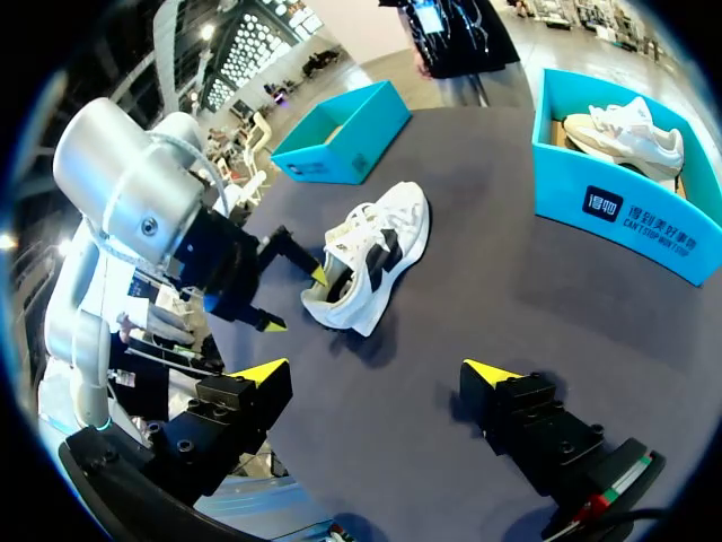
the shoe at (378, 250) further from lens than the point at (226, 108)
no
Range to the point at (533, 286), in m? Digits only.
0.279
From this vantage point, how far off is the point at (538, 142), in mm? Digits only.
202
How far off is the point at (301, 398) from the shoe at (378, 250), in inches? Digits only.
12.5
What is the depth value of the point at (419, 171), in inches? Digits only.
18.8
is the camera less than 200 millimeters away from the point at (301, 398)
no
